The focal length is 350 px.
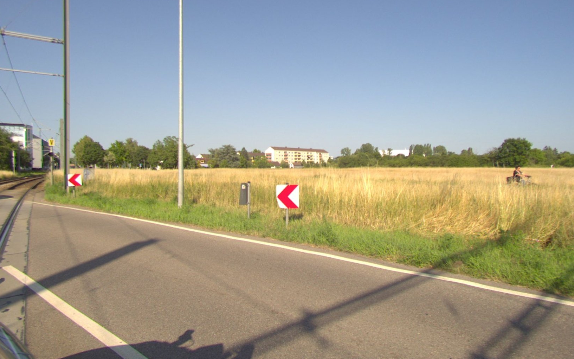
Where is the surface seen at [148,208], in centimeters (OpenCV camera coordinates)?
(-420, 85, 1061)

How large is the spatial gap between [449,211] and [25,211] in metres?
12.9

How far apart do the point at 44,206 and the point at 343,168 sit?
1158cm

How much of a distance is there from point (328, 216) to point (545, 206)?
430 cm

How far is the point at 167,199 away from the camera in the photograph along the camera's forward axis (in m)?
12.2

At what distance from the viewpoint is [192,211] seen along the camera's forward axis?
9.17 meters

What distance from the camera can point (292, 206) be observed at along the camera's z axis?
7664 mm

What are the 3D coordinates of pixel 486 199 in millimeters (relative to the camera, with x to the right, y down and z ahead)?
(4398, 429, 7769)

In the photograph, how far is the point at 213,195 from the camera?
1124 centimetres

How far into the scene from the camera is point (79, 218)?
9.68m

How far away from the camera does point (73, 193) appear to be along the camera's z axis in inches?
676

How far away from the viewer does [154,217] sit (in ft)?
30.4

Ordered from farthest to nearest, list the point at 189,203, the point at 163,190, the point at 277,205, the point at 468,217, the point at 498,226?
the point at 163,190
the point at 189,203
the point at 277,205
the point at 468,217
the point at 498,226

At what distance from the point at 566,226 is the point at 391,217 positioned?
114 inches

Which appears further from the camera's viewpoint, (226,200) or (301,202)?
(226,200)

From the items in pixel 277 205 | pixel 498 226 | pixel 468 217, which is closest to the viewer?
pixel 498 226

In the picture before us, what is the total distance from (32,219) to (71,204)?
12.4ft

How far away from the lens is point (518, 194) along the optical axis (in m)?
7.58

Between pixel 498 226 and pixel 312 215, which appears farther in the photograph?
pixel 312 215

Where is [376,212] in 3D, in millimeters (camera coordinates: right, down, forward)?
(1885, 665, 7448)

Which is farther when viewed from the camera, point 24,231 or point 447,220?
point 24,231

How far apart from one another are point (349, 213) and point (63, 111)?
15742mm

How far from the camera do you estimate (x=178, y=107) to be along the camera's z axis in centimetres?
1019
